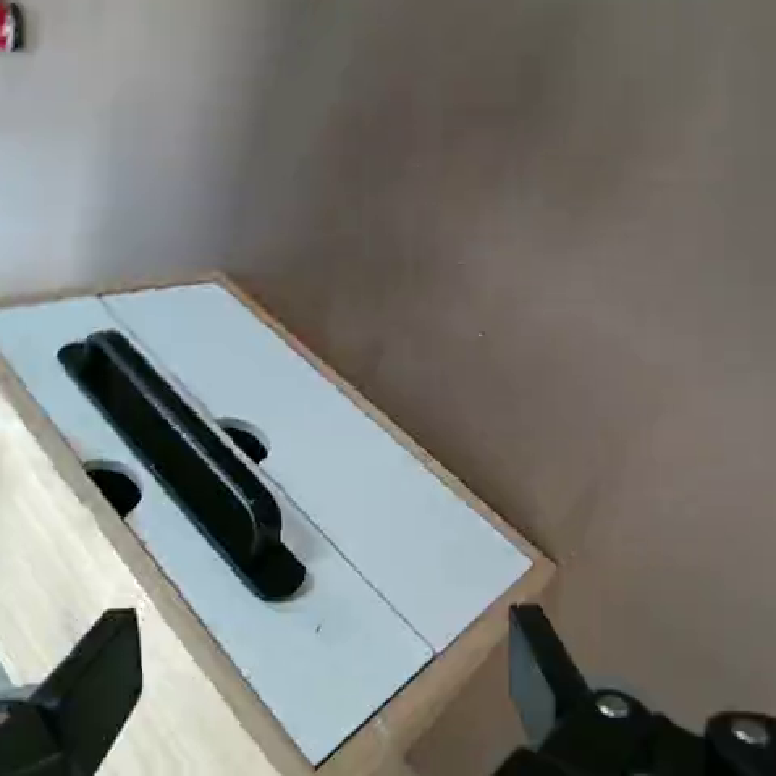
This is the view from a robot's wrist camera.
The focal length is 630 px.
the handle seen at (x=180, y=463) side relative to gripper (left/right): Left.
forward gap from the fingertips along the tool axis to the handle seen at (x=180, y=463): 6 in.
